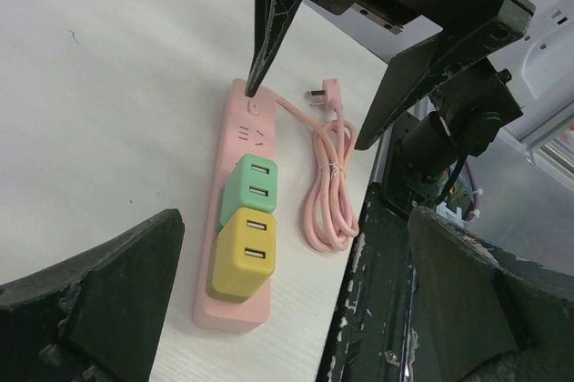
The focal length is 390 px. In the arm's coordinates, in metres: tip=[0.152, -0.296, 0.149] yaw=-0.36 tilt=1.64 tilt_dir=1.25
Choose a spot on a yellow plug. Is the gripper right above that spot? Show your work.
Yellow plug: at (245, 245)
Going straight down, the gripper lands at: (191, 340)
Gap right in the picture ≈ 0.004 m
Gap up in the picture ≈ 0.027 m
Picture right, in the arm's axes = (cos(yaw), sin(yaw)) = (cos(-0.36), sin(-0.36)) = (0.936, -0.352)
Picture up, in the arm's axes = (-sin(yaw), cos(yaw)) = (0.352, 0.936)
Move = gap right * picture right + gap up * picture up = 0.004 * (0.936, -0.352) + 0.027 * (0.352, 0.936) = (0.013, 0.024) m
New position = tip + move = (0.152, -0.296) + (0.013, 0.024) = (0.165, -0.272) m
Length of the move = sqrt(0.013^2 + 0.024^2) = 0.027 m
Lined up (within 0.02 m)? 0.027 >= 0.02, so no
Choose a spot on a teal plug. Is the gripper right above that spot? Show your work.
Teal plug: at (250, 188)
Going straight down, the gripper lands at: (191, 340)
Gap right in the picture ≈ 0.003 m
Gap up in the picture ≈ 0.066 m
Picture right, in the arm's axes = (cos(yaw), sin(yaw)) = (cos(-0.36), sin(-0.36)) = (0.936, -0.352)
Picture up, in the arm's axes = (-sin(yaw), cos(yaw)) = (0.352, 0.936)
Move = gap right * picture right + gap up * picture up = 0.003 * (0.936, -0.352) + 0.066 * (0.352, 0.936) = (0.026, 0.061) m
New position = tip + move = (0.152, -0.296) + (0.026, 0.061) = (0.178, -0.235) m
Length of the move = sqrt(0.026^2 + 0.061^2) = 0.066 m
Lined up (within 0.02 m)? 0.066 >= 0.02, so no
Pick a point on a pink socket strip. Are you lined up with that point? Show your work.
Pink socket strip: at (247, 137)
Going straight down, the gripper lands at: (191, 340)
Gap right in the picture ≈ 0.009 m
Gap up in the picture ≈ 0.157 m
Picture right, in the arm's axes = (cos(yaw), sin(yaw)) = (cos(-0.36), sin(-0.36)) = (0.936, -0.352)
Picture up, in the arm's axes = (-sin(yaw), cos(yaw)) = (0.352, 0.936)
Move = gap right * picture right + gap up * picture up = 0.009 * (0.936, -0.352) + 0.157 * (0.352, 0.936) = (0.064, 0.144) m
New position = tip + move = (0.152, -0.296) + (0.064, 0.144) = (0.216, -0.152) m
Length of the move = sqrt(0.064^2 + 0.144^2) = 0.158 m
Lined up (within 0.02 m)? 0.158 >= 0.02, so no
